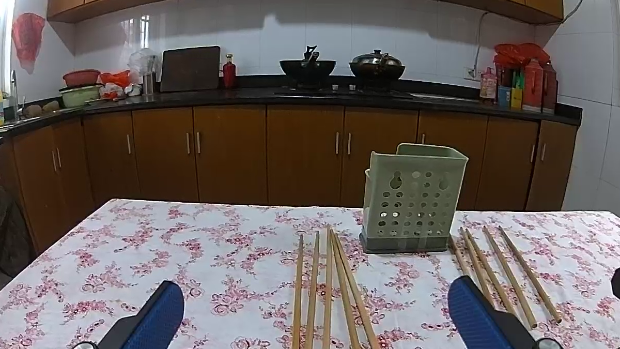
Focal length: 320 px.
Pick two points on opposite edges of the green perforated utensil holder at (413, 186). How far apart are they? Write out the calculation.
True size: about 15.5 cm
Edge pixels: (409, 251), (418, 144)
Size in the image = sqrt((418 - 409)^2 + (251 - 144)^2) = 107 px
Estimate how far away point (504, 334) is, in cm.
7.2
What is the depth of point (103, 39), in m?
1.838
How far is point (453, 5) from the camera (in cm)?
180.6
